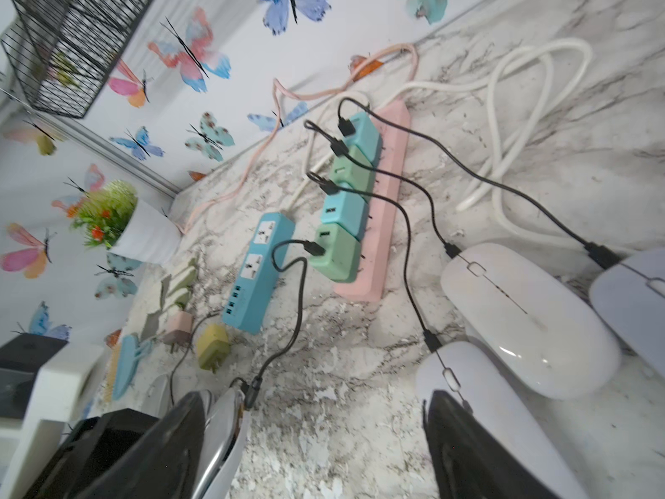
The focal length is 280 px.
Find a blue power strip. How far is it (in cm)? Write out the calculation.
Pixel: (256, 278)
Opposite edges: (238, 329), (279, 212)
Apparent size = √((279 − 238)² + (329 − 212)²) = 124 px
Real size ≈ 15.5 cm
Distance = focal length × real size / apparent size = 280 × 15.5 / 124 = 35.0 cm
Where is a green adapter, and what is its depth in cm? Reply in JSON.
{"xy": [335, 255], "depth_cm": 25.0}
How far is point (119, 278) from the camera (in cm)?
76.7
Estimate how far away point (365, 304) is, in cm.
28.7
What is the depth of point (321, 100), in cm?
53.9
